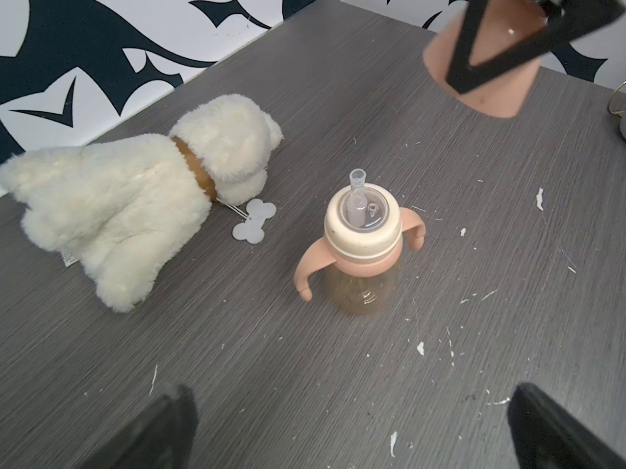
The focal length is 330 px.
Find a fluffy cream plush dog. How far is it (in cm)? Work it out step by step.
Location: (116, 201)
Edge pixels: (52, 250), (219, 97)
Apparent size = sqrt((219 - 52)^2 + (250 - 97)^2) = 226 px
Actual size ≈ 19.6 cm
Distance from the camera = focal length * actual size / apparent size = 330 * 19.6 / 226 = 28.6 cm
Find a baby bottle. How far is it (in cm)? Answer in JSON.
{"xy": [358, 250], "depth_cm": 23.4}
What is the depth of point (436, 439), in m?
0.262
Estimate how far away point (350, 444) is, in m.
0.261
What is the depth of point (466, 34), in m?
0.163
